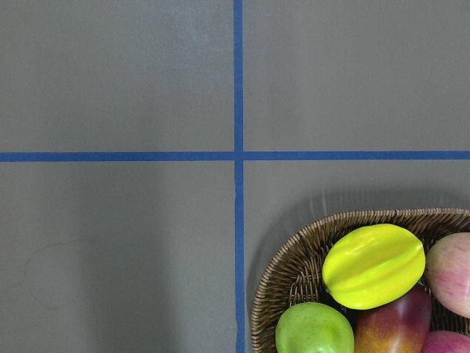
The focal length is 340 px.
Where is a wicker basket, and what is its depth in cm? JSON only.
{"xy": [291, 281], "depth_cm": 36.9}
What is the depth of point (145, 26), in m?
0.372
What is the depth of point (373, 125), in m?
0.388
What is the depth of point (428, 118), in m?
0.393
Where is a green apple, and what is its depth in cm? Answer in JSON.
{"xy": [311, 327], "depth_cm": 32.5}
